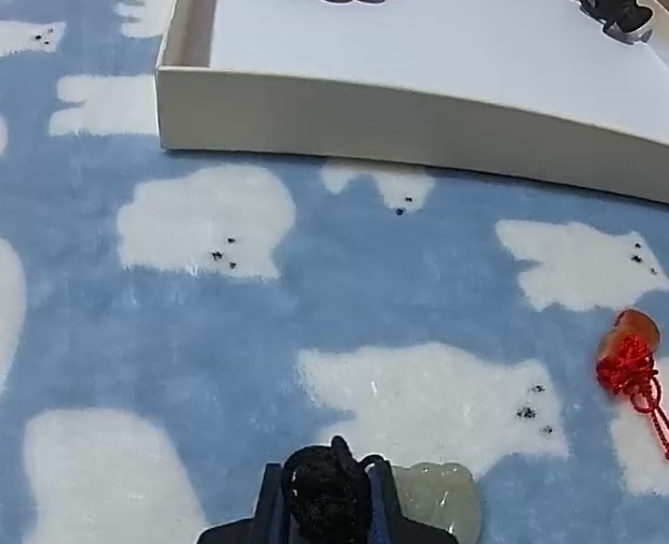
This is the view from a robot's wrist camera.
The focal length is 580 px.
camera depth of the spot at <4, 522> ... 11.0 centimeters
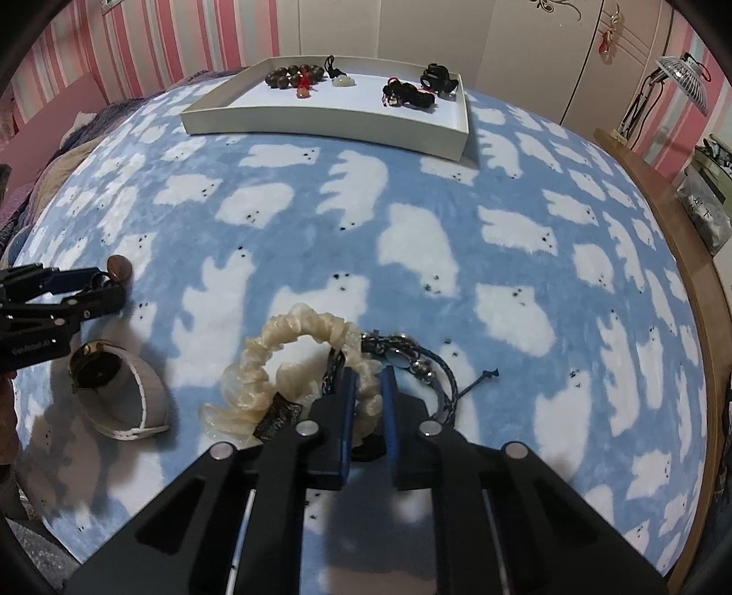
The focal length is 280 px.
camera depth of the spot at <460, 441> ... 7.1 centimeters
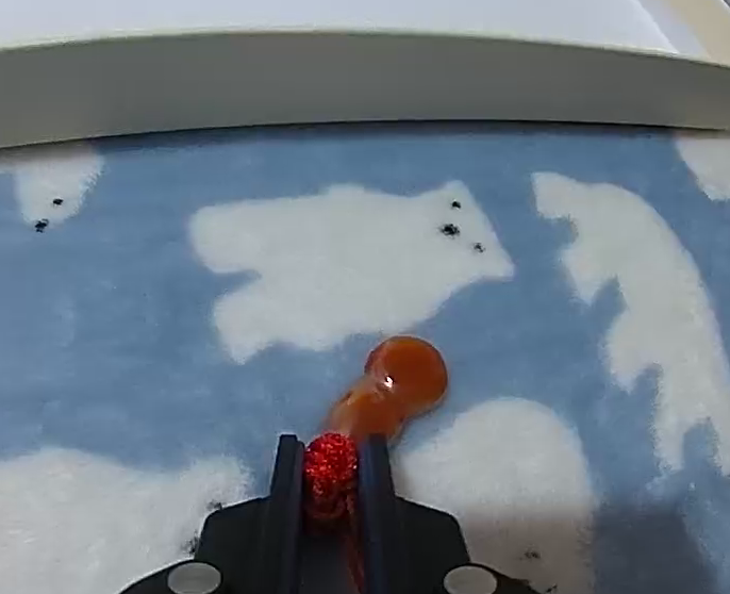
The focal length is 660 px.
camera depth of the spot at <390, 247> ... 15.8 centimeters
